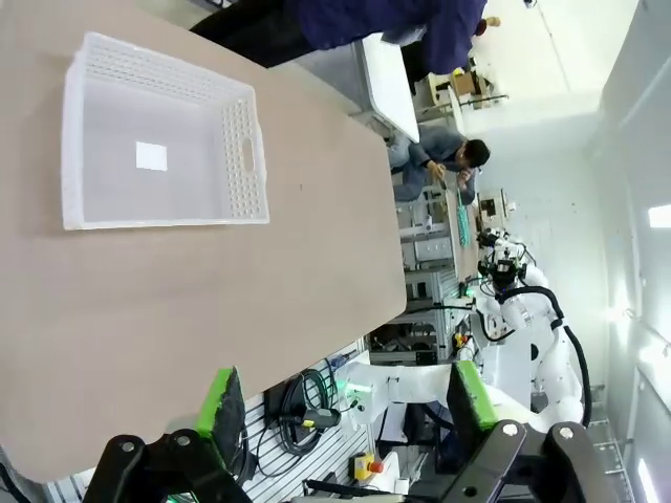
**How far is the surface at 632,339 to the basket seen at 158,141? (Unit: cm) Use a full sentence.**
The segment joining the surface at 632,339 and the basket seen at 158,141 has a length of 449.3 cm.

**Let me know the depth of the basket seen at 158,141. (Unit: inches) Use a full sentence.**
The basket seen at 158,141 lies at roughly 17.9 in from the camera.

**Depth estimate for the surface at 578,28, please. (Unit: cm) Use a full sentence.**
The surface at 578,28 lies at roughly 305.5 cm from the camera.

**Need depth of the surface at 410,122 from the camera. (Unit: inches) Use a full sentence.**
The surface at 410,122 is at a depth of 63.1 in.

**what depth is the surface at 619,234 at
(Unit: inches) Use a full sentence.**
Relative to the camera, the surface at 619,234 sits at a depth of 132.1 in.

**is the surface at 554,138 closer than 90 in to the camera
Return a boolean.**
false

